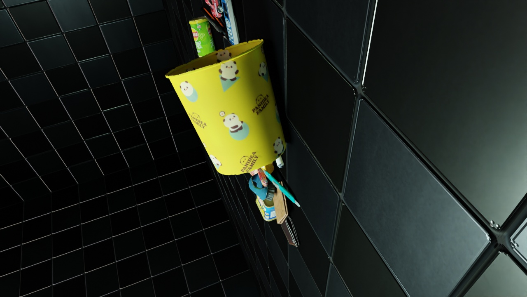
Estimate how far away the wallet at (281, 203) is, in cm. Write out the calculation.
Edges: (276, 187), (282, 223)
True size parallel to the image plane ≈ 10.7 cm
Apparent size = √((282 − 276)² + (223 − 187)²) = 36 px
Focal length ≈ 380 px
Distance = focal length × true size ÷ apparent size = 380 × 10.7 ÷ 36 = 112.9 cm
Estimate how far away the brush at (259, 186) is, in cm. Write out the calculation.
Edges: (249, 180), (273, 196)
True size parallel to the image plane ≈ 9.0 cm
Apparent size = √((273 − 249)² + (196 − 180)²) = 29 px
Distance = focal length × true size ÷ apparent size = 380 × 9.0 ÷ 29 = 117.9 cm
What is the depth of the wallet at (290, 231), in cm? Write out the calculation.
Edges: (285, 218), (297, 246)
True size parallel to the image plane ≈ 9.6 cm
Apparent size = √((297 − 285)² + (246 − 218)²) = 30 px
Distance = focal length × true size ÷ apparent size = 380 × 9.6 ÷ 30 = 121.6 cm
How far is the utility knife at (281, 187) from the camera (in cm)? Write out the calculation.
Edges: (263, 171), (300, 206)
True size parallel to the image plane ≈ 14.1 cm
Apparent size = √((300 − 263)² + (206 − 171)²) = 51 px
Distance = focal length × true size ÷ apparent size = 380 × 14.1 ÷ 51 = 105.1 cm
